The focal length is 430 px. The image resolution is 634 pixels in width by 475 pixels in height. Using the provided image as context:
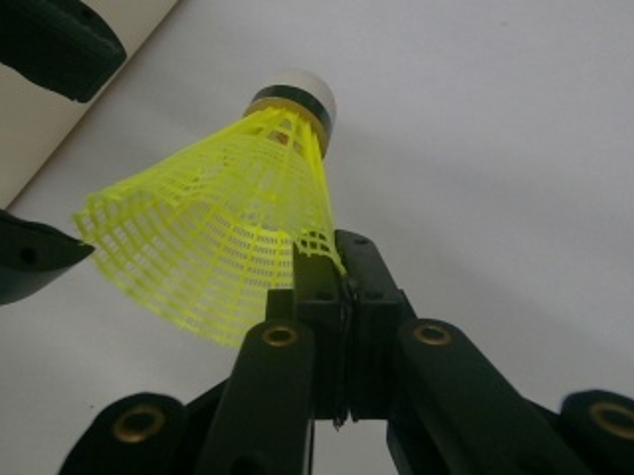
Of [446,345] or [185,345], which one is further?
[185,345]

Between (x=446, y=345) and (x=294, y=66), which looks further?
(x=294, y=66)

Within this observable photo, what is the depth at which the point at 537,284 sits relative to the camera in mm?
178

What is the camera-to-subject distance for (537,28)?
0.720ft

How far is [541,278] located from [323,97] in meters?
0.13

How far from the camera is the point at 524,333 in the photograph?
17.3 centimetres

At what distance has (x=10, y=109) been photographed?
0.20 m

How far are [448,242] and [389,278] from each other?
0.11 m

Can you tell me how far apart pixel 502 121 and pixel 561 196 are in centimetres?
4.4

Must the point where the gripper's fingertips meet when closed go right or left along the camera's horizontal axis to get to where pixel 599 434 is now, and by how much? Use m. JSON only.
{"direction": "right", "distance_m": 0.031}

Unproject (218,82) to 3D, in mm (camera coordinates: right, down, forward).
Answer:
(-55, -87, 237)

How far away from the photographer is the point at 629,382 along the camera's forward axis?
16.3 cm

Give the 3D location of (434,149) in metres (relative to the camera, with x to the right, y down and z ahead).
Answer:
(0.055, -0.041, 0.205)

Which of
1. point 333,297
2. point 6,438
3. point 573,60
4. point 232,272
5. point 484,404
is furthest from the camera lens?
point 573,60

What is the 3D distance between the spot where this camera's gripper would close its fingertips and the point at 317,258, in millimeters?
21

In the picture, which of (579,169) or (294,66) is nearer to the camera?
(579,169)

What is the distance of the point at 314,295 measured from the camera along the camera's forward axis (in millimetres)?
77

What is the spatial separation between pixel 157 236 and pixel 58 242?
2.3 centimetres

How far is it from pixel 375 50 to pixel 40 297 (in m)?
0.21

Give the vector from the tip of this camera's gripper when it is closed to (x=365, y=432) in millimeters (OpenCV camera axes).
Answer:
(16, 69, 55)

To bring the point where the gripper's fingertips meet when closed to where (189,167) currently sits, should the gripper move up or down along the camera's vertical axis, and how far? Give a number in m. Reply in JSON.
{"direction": "up", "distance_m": 0.021}

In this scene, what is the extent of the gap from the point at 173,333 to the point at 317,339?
0.444ft

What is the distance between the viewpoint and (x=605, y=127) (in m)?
0.20

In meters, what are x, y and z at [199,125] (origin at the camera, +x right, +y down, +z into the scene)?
(-0.064, -0.060, 0.229)

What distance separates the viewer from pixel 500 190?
19.4 centimetres

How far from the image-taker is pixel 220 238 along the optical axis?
0.325 ft

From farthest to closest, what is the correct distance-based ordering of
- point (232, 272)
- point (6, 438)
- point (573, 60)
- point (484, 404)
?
1. point (573, 60)
2. point (6, 438)
3. point (232, 272)
4. point (484, 404)
